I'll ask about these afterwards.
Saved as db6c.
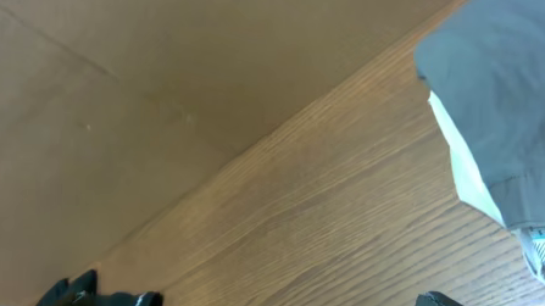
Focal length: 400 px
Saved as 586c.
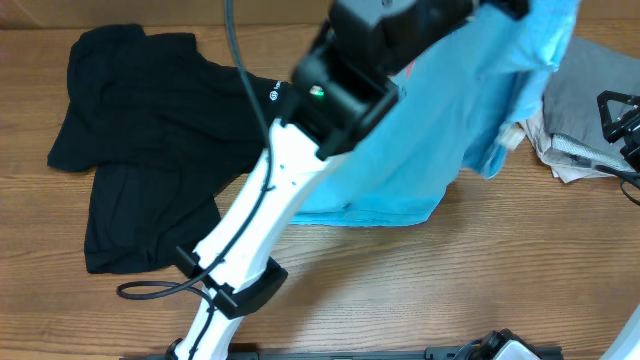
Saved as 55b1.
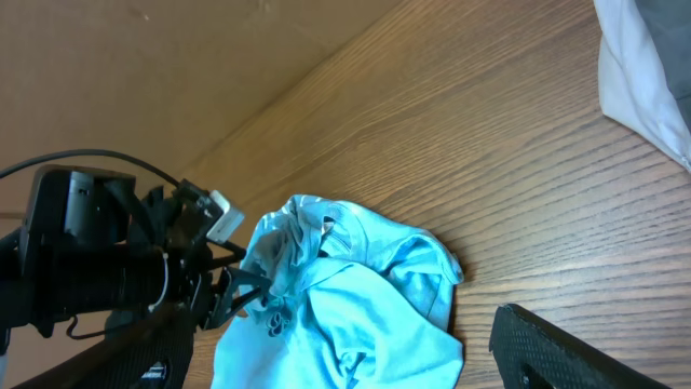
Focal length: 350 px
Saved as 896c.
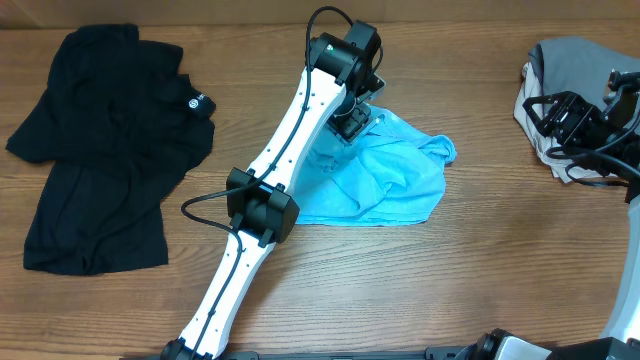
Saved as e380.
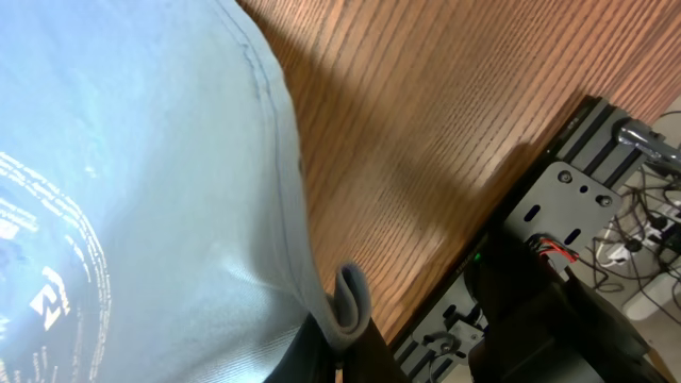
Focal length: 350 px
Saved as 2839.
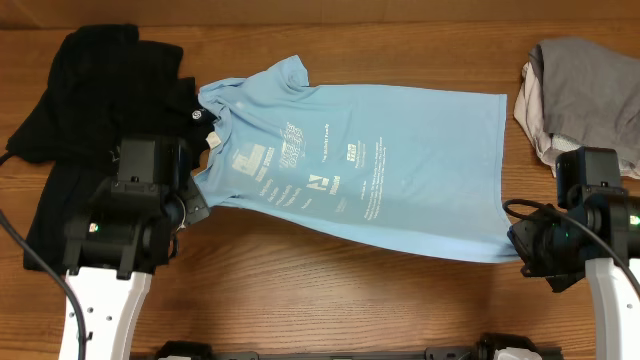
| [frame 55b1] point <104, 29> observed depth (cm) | 43 |
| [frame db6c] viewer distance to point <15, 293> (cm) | 91 |
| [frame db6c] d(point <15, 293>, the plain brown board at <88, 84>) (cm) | 69 |
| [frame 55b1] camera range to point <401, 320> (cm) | 33 |
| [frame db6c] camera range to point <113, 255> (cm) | 82 |
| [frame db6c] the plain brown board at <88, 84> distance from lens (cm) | 52 |
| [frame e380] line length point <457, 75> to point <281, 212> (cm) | 18 |
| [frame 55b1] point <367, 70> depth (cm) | 49 |
